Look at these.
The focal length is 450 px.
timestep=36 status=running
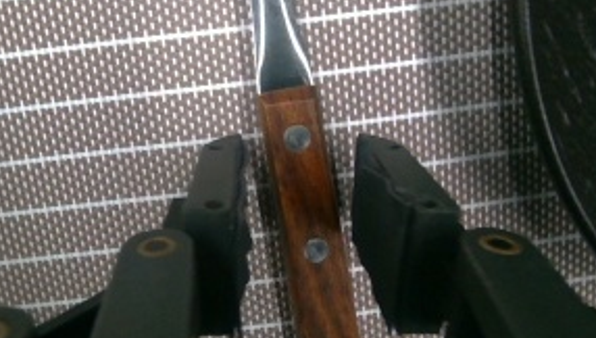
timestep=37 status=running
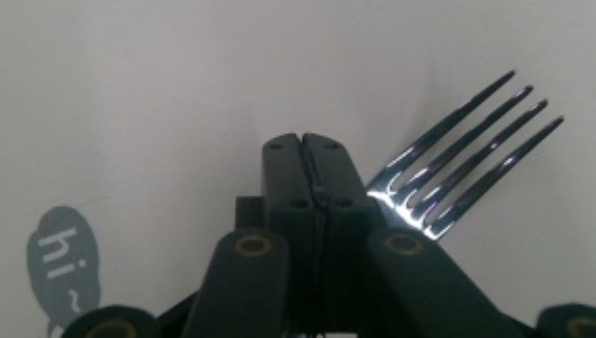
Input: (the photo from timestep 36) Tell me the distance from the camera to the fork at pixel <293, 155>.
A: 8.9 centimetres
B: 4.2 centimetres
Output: A
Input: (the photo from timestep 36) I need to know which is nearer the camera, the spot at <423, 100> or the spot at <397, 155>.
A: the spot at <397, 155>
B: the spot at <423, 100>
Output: A
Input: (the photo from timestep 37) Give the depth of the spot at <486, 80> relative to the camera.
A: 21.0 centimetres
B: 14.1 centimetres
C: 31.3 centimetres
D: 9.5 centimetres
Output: B
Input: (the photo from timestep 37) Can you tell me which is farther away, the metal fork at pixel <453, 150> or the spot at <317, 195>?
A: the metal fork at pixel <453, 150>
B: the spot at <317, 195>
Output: A
